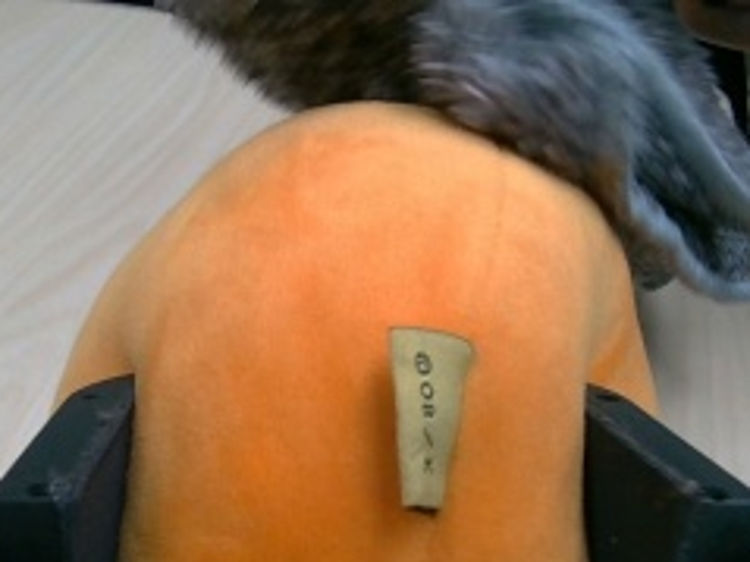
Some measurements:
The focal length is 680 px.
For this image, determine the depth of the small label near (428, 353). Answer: 7.6 centimeters
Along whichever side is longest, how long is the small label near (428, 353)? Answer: 2.0 centimeters
